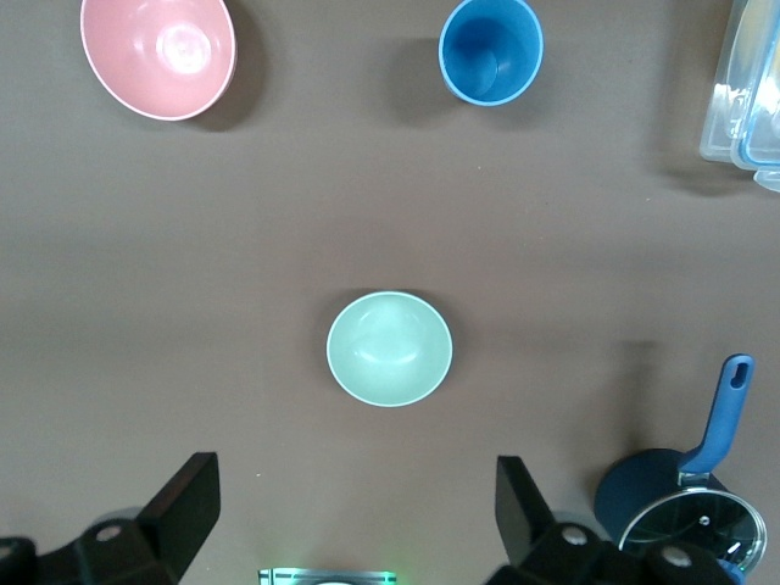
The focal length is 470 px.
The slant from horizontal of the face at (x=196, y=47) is 3°.
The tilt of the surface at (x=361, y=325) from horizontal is 18°.
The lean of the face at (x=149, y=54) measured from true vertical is 68°.
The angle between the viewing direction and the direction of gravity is 17°.
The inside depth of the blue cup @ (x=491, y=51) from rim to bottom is 10.0 cm.
